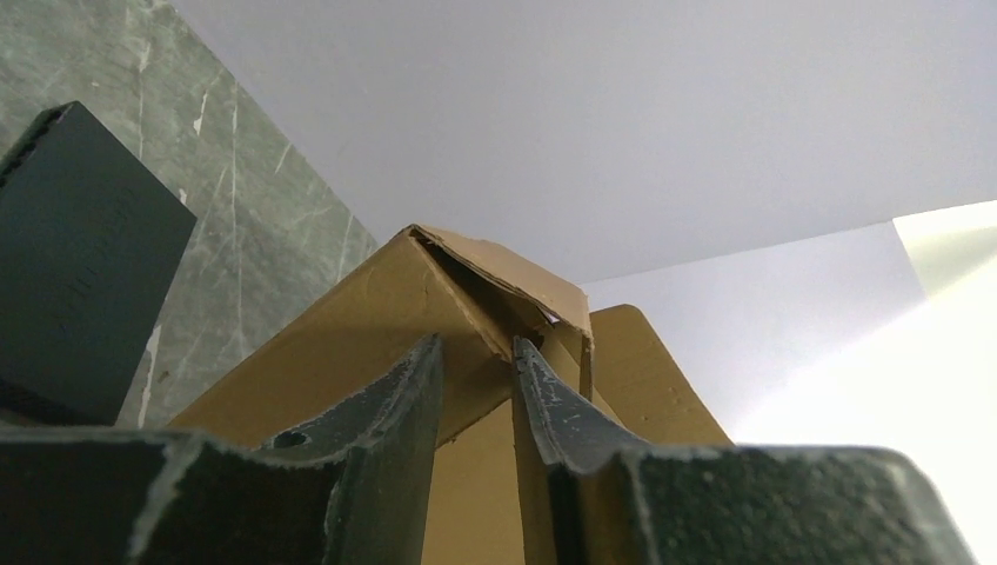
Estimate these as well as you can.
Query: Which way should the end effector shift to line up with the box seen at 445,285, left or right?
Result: Left
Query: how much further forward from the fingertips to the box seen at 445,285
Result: 1.8 cm
